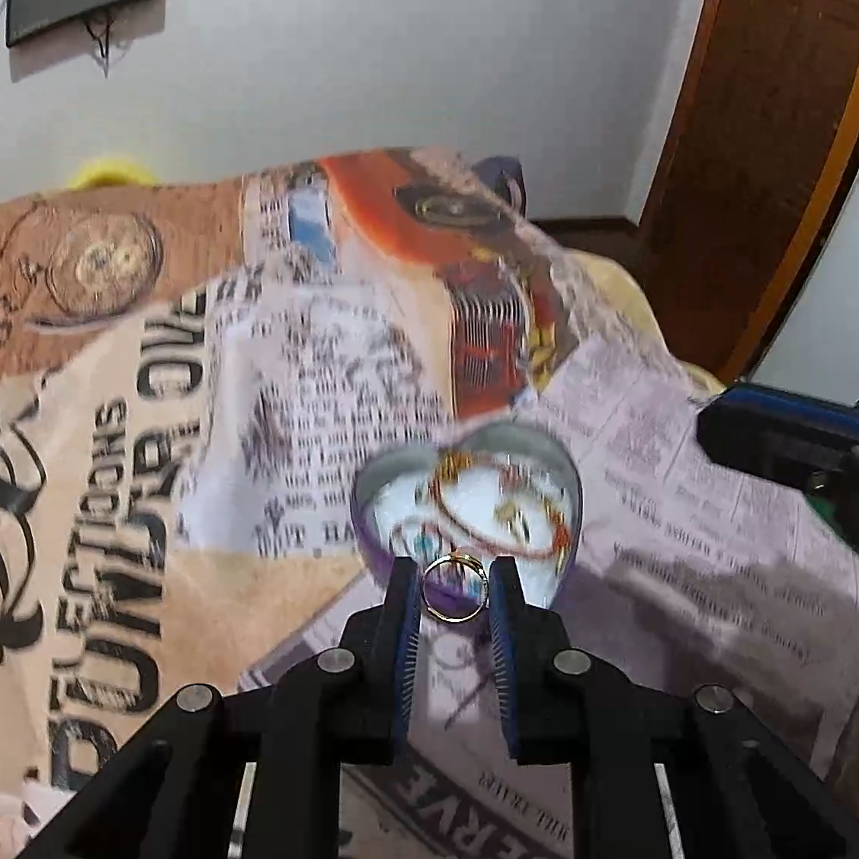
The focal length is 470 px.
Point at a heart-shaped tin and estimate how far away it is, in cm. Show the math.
Pixel: (500, 491)
Endpoints: (352, 489), (580, 521)
Size in pixels = sqrt((580 - 352)**2 + (521 - 489)**2) = 230 px
Actual size ~ 9.6 cm
Depth = focal length * actual size / size in pixels = 470 * 9.6 / 230 = 19.6 cm
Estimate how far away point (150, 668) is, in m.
0.128
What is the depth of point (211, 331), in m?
0.245
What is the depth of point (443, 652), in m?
0.178
